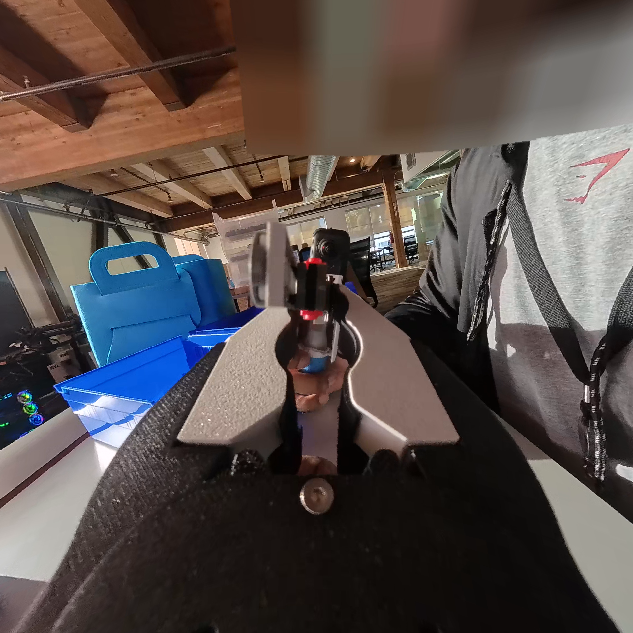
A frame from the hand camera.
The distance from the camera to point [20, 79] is 2496mm.
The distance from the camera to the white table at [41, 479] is 350mm.
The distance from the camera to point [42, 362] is 3320mm.
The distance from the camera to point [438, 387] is 77mm.
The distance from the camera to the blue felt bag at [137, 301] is 633mm.
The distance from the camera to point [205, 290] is 664mm.
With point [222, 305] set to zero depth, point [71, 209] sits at 4202mm.
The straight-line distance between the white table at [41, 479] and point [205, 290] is 429mm.
